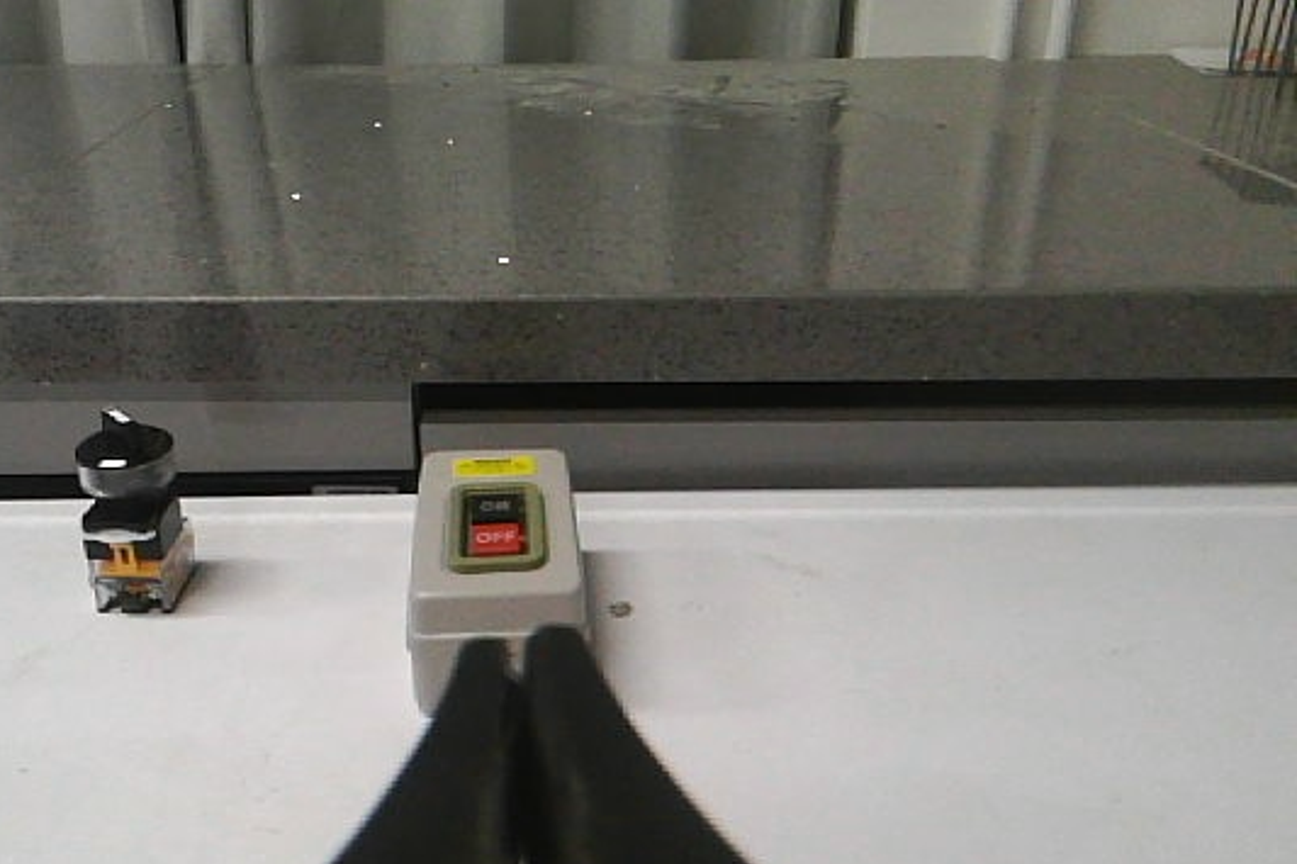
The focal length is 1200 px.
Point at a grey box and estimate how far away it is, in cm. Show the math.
Position in the image: (495, 578)
Edge pixels: (410, 584), (583, 554)
Size in pixels = sqrt((583 - 410)**2 + (584 - 554)**2) = 176 px
True size ~ 5.8 cm
Depth = focal length * true size / size in pixels = 1200 * 5.8 / 176 = 39.5 cm
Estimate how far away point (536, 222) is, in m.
0.60
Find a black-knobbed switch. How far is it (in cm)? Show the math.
Position in the image: (137, 517)
Edge pixels: (127, 415), (143, 611)
Size in pixels = sqrt((143 - 127)**2 + (611 - 415)**2) = 197 px
True size ~ 7.5 cm
Depth = focal length * true size / size in pixels = 1200 * 7.5 / 197 = 45.7 cm
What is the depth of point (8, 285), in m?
0.51
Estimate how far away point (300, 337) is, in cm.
49.9
